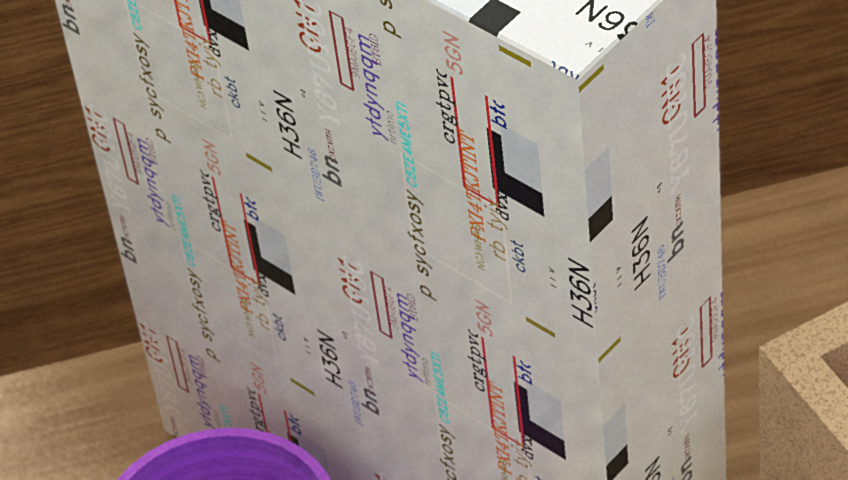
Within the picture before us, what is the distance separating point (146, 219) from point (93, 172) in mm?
308

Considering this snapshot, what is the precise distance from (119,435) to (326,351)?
0.486ft

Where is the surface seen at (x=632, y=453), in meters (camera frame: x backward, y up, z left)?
(-0.800, -0.058, -0.057)

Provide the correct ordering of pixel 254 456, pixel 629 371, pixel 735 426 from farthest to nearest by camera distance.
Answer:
pixel 735 426 > pixel 254 456 > pixel 629 371

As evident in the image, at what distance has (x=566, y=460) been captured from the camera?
80.4cm

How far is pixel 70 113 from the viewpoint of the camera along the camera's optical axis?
3.819ft

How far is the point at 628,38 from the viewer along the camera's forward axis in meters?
0.69

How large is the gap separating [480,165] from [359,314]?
11.1 centimetres

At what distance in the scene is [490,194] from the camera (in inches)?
29.12

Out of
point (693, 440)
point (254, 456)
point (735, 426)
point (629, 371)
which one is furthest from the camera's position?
point (735, 426)

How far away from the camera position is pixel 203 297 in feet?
2.94

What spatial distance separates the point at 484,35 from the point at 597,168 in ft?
0.14

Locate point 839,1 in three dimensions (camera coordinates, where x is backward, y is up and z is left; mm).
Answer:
(-1225, 99, -173)

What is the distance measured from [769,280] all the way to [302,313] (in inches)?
8.42

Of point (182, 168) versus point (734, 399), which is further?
point (734, 399)

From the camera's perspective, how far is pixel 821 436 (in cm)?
82.0

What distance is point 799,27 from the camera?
123.1 cm

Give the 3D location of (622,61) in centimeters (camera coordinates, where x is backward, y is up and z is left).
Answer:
(-69.2, 4.2, -4.7)

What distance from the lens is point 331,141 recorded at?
77.8cm

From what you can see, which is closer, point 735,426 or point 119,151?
point 119,151

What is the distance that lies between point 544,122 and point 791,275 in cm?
32.3

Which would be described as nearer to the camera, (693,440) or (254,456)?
(693,440)

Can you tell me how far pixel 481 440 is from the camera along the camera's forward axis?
0.83m
